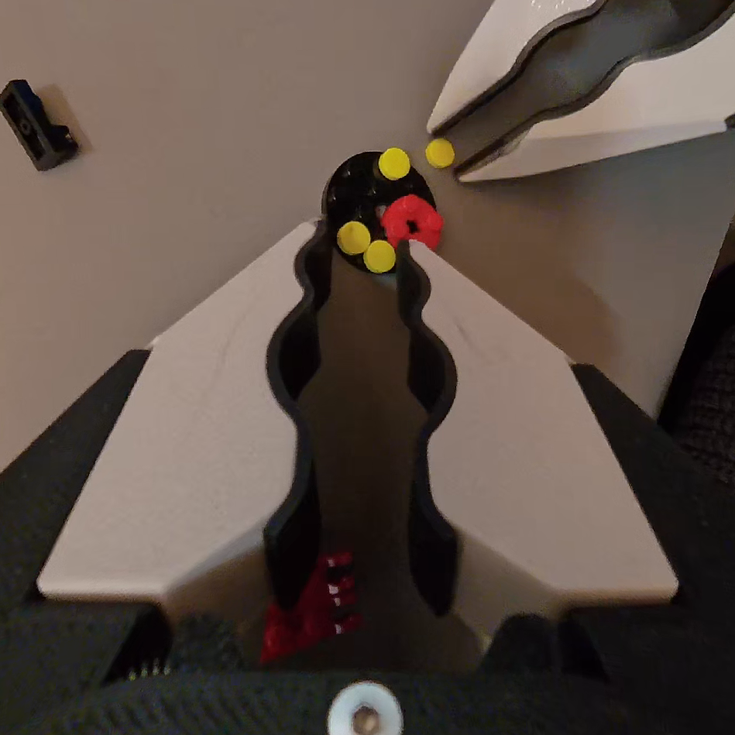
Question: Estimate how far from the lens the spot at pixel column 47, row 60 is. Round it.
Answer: 5 inches.

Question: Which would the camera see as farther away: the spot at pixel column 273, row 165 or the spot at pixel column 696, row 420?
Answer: The spot at pixel column 696, row 420.

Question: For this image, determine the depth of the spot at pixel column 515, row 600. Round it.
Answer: 3 inches.

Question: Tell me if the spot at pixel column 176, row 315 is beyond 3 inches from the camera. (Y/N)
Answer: Y.

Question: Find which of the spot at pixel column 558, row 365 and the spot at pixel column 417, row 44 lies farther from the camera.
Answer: The spot at pixel column 417, row 44.

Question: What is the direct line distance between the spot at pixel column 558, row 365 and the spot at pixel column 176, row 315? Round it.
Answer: 3 inches.

